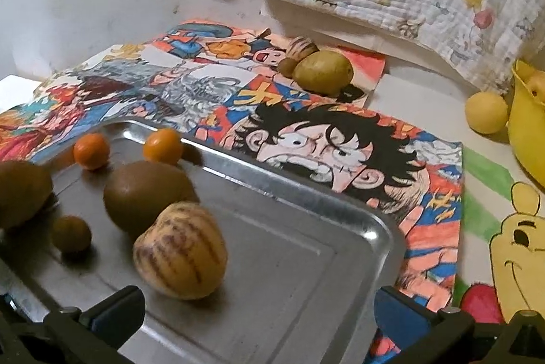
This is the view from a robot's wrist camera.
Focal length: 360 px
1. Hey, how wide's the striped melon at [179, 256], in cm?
Approximately 4.9 cm
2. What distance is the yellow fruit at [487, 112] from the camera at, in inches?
Approximately 14.4 in
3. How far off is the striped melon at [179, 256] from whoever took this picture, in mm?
Approximately 179 mm
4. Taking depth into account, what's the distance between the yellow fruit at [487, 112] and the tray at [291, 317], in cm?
Approximately 35.8 cm
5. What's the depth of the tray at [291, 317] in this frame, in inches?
Approximately 8.1 in
